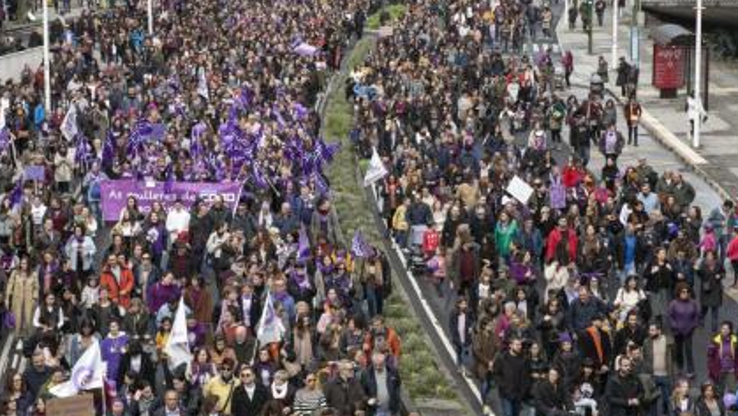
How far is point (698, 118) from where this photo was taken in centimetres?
4888

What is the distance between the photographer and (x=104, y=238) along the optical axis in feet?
114

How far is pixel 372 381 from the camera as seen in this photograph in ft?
72.4

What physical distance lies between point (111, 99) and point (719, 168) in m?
12.2

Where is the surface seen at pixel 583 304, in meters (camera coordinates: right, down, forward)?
(2.34, 1.05, 25.38)

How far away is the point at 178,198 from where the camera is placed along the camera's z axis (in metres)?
32.6

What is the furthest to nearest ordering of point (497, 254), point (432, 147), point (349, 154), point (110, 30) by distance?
1. point (110, 30)
2. point (349, 154)
3. point (432, 147)
4. point (497, 254)

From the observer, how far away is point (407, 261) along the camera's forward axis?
113ft

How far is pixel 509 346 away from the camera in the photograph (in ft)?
77.0

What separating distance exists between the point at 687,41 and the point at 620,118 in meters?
3.78

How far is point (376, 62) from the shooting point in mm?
55201

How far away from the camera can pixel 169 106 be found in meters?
43.6

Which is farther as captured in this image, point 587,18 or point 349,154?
point 587,18

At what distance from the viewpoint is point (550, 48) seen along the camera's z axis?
221ft

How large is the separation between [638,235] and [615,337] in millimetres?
6793

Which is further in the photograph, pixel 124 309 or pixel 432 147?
pixel 432 147

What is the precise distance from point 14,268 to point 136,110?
16.7 metres

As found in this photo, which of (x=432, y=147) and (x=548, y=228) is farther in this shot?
(x=432, y=147)

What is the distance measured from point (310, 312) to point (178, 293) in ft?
6.74

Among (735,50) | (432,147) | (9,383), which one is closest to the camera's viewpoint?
(9,383)

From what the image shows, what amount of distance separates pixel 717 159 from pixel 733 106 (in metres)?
9.88

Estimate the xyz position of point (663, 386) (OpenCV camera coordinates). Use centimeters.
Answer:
(305, 185, 2409)

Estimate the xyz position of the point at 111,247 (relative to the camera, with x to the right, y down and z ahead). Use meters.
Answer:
(-3.17, 0.49, 28.61)
